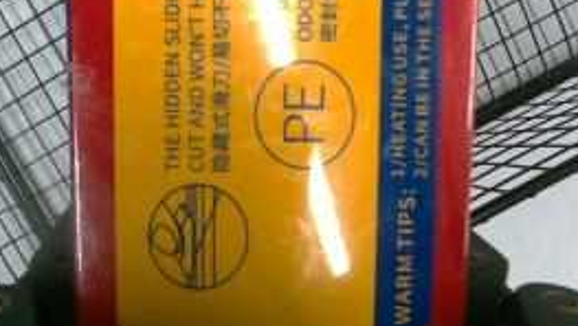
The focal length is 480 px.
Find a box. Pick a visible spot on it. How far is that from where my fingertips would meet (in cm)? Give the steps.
Where the fingertips would meet: at (258, 228), depth ~ 11.2 cm
Box: at (275, 51), depth ~ 6.3 cm
Forward = object depth - fingertip depth = 6.3 - 11.2 = -4.9 cm
Right of the fingertips ~ -0.2 cm
Down from the fingertips ~ -2.6 cm
Distance = sqrt(forward**2 + right**2 + down**2) = sqrt((-4.9)**2 + (-0.2)**2 + (-2.6)**2) = 5.6 cm
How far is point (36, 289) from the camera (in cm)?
7.8
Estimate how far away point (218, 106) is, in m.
0.064
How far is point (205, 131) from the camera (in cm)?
6.4
